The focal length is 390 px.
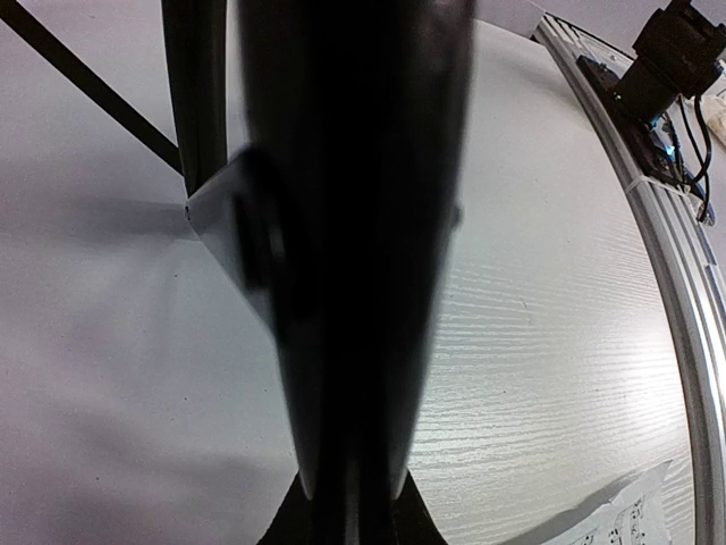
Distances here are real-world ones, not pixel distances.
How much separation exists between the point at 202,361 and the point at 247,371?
0.020m

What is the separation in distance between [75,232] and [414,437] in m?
0.192

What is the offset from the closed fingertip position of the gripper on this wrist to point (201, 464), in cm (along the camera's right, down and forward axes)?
(-5.9, 2.6, 3.8)

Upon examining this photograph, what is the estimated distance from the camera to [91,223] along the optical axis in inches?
6.58

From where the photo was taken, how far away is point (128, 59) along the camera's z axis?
23.2 cm

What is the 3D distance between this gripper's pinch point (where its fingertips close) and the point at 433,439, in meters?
0.077

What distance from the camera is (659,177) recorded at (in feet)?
0.966

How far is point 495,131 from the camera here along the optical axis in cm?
27.3

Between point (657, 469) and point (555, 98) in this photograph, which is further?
point (555, 98)

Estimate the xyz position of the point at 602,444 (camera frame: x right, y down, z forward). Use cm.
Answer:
(14.1, 10.0, 17.0)

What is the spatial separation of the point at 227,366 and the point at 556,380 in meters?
0.166

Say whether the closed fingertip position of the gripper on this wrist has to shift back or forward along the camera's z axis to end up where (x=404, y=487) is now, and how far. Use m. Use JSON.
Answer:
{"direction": "back", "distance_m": 0.024}

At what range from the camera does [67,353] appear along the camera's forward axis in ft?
0.447

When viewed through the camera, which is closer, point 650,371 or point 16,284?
point 16,284

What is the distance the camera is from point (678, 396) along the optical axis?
0.197 meters

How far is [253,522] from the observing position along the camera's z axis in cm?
12.4

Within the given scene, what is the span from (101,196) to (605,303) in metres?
0.310

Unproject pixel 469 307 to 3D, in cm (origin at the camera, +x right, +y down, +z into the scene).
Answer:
(6.0, 2.1, 19.2)

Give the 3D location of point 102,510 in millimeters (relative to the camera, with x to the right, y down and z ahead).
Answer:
(-100, 98, 111)

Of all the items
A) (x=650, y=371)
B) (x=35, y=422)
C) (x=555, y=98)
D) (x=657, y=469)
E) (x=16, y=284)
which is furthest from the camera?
(x=555, y=98)

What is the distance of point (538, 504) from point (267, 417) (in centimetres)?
13.6

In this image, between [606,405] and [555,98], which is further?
[555,98]

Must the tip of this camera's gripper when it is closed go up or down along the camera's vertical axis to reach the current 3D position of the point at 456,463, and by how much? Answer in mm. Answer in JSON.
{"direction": "down", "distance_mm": 35}

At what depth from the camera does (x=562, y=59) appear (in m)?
0.387

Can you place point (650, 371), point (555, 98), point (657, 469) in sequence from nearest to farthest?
point (657, 469) < point (650, 371) < point (555, 98)

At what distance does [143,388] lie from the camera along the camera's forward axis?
0.139 metres

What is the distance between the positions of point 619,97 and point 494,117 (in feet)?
0.658
